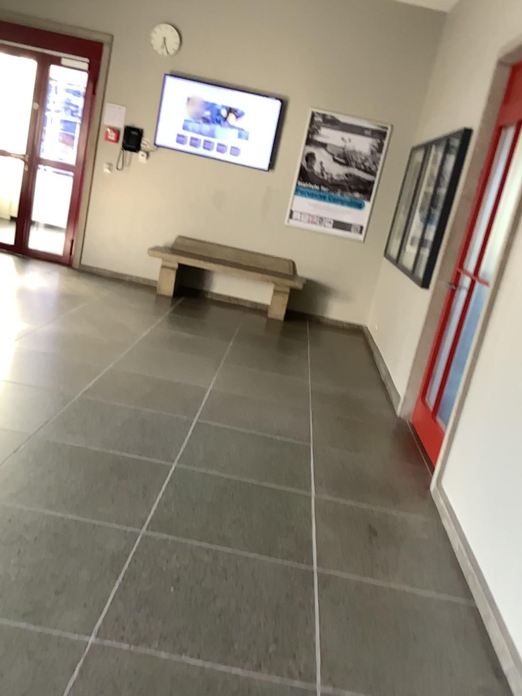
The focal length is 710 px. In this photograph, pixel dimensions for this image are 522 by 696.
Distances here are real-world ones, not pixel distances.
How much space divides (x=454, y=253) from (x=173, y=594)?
3111 mm

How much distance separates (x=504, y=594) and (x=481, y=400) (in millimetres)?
1018

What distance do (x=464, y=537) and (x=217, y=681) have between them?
1497mm

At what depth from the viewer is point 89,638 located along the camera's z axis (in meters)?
2.10

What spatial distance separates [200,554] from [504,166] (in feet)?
9.06

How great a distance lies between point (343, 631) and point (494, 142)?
3080 mm

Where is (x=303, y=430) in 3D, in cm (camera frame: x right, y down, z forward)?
(26, 51, 433)

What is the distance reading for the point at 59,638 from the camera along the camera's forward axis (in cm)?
207

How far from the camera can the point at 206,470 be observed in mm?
3457

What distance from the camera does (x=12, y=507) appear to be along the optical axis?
2.73 m

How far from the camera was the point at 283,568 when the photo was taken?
8.92 feet

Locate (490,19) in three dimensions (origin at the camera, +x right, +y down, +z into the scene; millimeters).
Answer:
(1549, -2212, 4808)

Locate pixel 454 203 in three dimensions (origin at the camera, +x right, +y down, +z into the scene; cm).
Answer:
(134, -100, 491)

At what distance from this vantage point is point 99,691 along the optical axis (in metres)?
1.90

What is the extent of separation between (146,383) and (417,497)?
73.4 inches

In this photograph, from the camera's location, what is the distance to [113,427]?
3.74 m

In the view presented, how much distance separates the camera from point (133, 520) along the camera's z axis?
2823mm

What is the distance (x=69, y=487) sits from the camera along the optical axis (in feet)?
9.78
